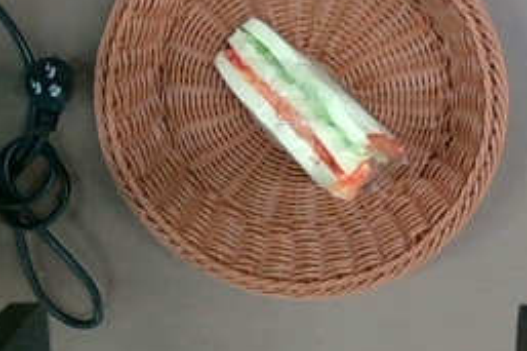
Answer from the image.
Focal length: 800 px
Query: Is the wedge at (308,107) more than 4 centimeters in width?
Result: yes
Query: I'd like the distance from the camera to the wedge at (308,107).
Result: 51.3 centimeters
